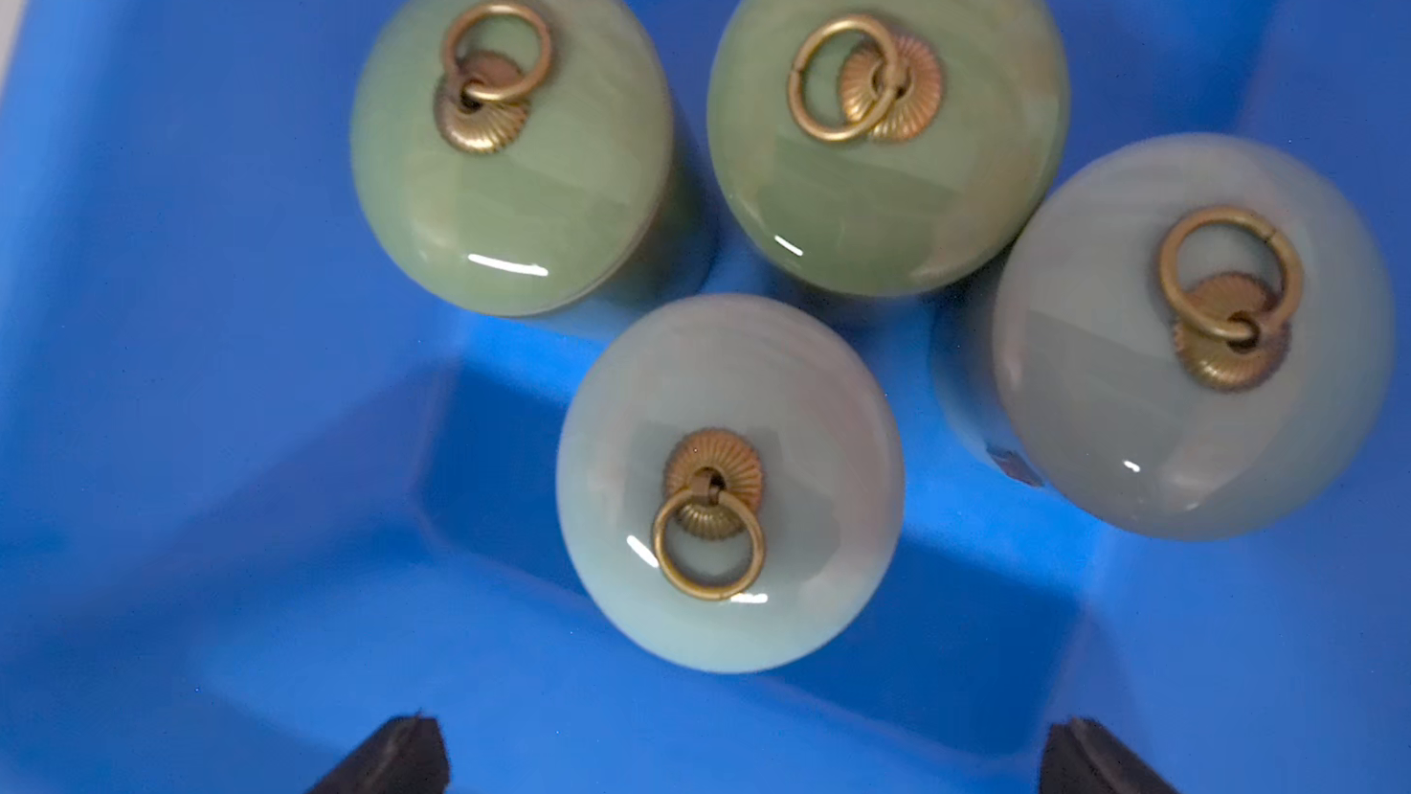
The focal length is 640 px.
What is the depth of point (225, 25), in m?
0.15
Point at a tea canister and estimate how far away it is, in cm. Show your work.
Position in the image: (890, 59)
Opposite edges: (708, 105), (1067, 105)
Size in pixels = 1067 - 708 = 359 px
Real size ≈ 7.8 cm
Depth = focal length · real size / size in pixels = 640 · 7.8 / 359 = 13.9 cm
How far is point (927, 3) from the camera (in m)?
0.14
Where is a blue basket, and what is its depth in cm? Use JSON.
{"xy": [220, 542], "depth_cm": 17.8}
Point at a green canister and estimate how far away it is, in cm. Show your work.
Position in the image: (520, 155)
Opposite edges: (361, 205), (673, 106)
Size in pixels = √((673 - 361)² + (205 - 106)²) = 327 px
Real size ≈ 7.8 cm
Depth = focal length · real size / size in pixels = 640 · 7.8 / 327 = 15.3 cm
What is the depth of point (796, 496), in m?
0.14
